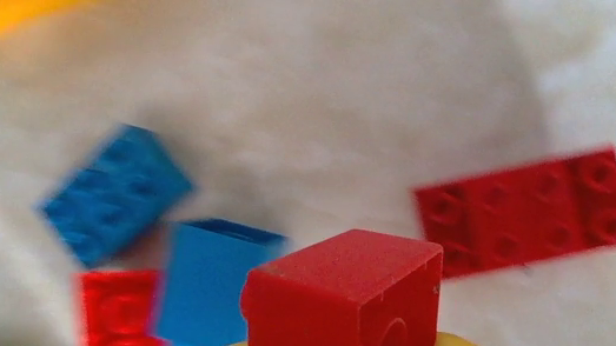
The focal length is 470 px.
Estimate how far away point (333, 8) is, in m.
0.173
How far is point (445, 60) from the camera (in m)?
0.167
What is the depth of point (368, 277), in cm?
7.3
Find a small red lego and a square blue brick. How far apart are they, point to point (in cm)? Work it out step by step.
Small red lego: pixel (117, 298), depth ≈ 16.3 cm
Square blue brick: pixel (130, 183), depth ≈ 16.4 cm
Difference in the image plane ≈ 4.1 cm
Depth difference = 16.4 - 16.3 = 0.1 cm
Distance = sqrt(difference in the image plane^2 + depth difference^2) = sqrt(4.1^2 + 0.1^2) = 4.1 cm
